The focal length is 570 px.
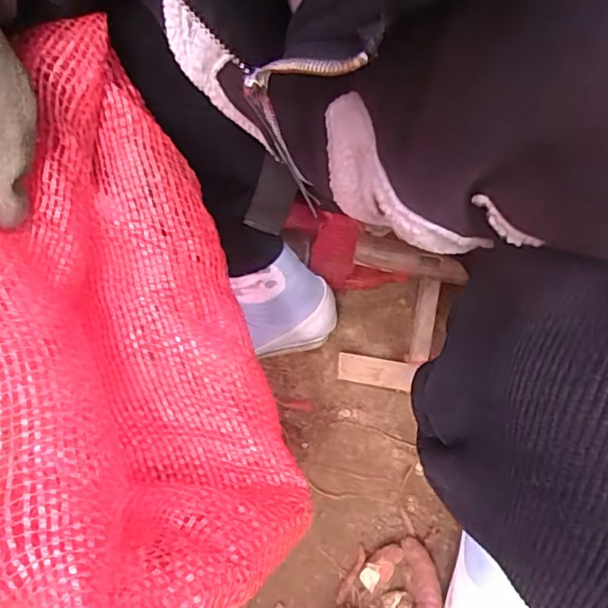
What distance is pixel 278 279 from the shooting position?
1.916 feet

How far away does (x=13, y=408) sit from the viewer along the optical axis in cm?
26.2

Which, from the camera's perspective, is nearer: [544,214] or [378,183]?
[544,214]

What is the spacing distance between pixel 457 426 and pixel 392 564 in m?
0.368

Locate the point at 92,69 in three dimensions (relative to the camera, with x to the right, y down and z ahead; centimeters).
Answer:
(-12.6, -13.7, 33.2)

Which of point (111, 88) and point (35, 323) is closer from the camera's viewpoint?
point (35, 323)

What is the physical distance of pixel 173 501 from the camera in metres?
0.314

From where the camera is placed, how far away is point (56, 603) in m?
0.219

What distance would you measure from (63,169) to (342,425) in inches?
16.12

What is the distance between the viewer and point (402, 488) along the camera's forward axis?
0.576 m

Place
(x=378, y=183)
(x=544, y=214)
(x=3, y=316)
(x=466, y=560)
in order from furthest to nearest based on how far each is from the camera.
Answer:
(x=466, y=560) → (x=3, y=316) → (x=378, y=183) → (x=544, y=214)

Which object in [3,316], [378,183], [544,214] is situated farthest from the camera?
[3,316]

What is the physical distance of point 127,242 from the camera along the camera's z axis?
1.169 feet

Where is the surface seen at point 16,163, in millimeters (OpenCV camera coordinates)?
(-157, -76, 299)

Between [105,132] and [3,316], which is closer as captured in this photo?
[3,316]

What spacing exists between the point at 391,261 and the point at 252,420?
0.231 metres

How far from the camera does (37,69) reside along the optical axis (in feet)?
1.040

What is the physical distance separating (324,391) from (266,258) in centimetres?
17.9

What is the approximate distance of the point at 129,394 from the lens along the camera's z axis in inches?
14.06

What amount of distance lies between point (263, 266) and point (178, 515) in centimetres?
30.5

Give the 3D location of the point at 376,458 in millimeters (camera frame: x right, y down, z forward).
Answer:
(70, 160, 594)

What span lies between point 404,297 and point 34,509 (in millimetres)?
594

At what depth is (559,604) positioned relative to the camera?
0.187 metres
